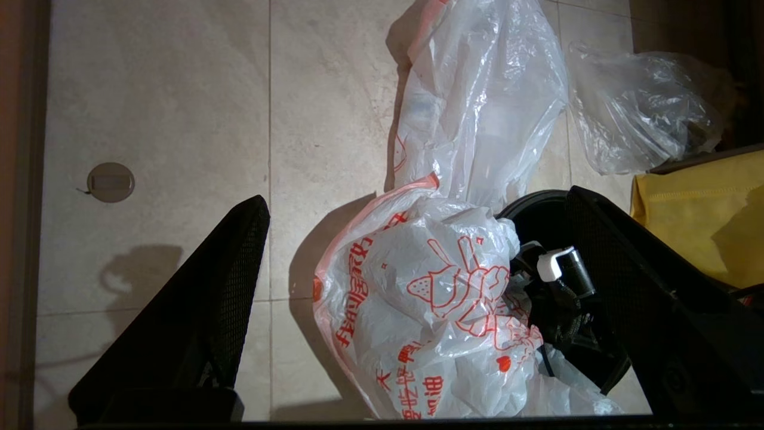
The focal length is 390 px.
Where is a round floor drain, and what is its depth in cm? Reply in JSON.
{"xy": [110, 178], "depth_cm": 55.4}
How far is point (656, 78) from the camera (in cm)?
78.3
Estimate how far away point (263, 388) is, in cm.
59.5
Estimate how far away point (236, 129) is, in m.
0.616
